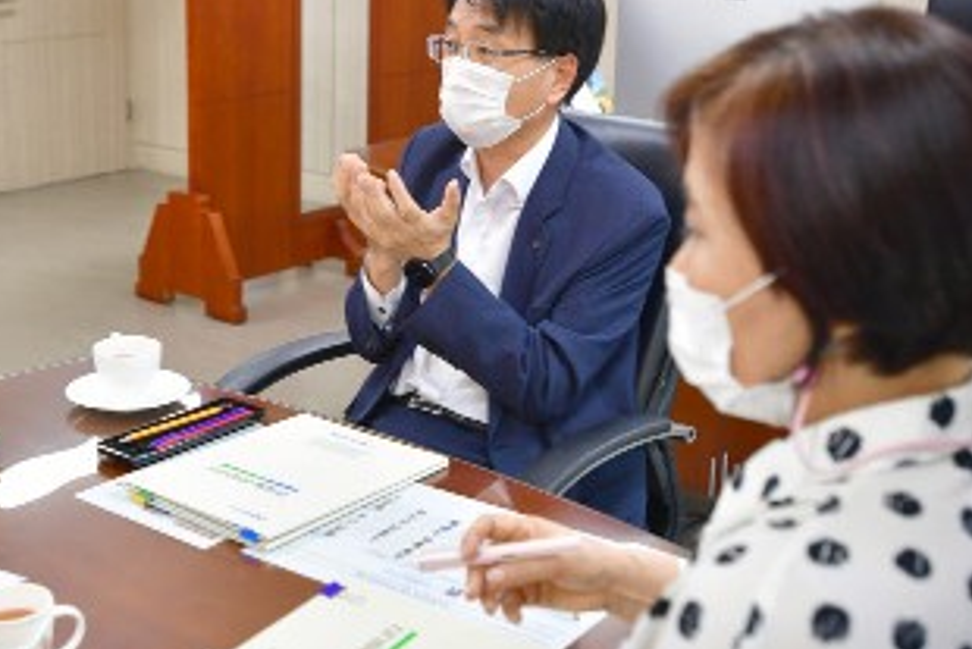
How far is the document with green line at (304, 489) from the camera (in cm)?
160.4
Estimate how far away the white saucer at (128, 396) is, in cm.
188.3
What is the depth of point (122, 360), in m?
1.883
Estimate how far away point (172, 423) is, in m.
1.796
